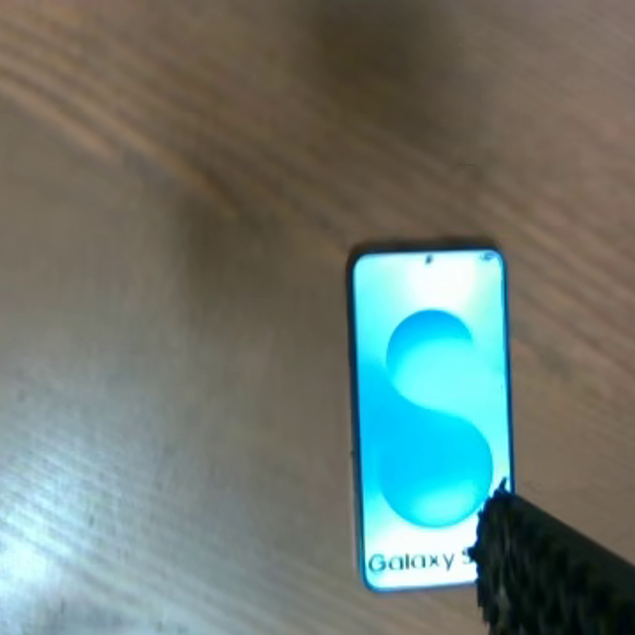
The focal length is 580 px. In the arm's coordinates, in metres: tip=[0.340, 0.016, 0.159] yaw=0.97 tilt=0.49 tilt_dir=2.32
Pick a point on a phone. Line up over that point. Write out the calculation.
Phone: at (427, 288)
Where the gripper would land: (189, 400)
Gap right in the image: about 0.108 m
Gap up in the image: about 0.052 m
Image right, in the arm's axes = (cos(yaw), sin(yaw)) = (cos(0.97), sin(0.97)) = (0.565, 0.825)
Image up, in the arm's axes = (-sin(yaw), cos(yaw)) = (-0.825, 0.565)
Move = gap right * image right + gap up * image up = 0.108 * (0.565, 0.825) + 0.052 * (-0.825, 0.565) = (0.018, 0.118) m
Target = tip + move = (0.340, 0.016) + (0.018, 0.118) = (0.358, 0.134) m
Distance to move = sqrt(0.018^2 + 0.118^2) = 0.119 m
Lined up before moving (within 0.02 m)? 0.119 >= 0.02, so no
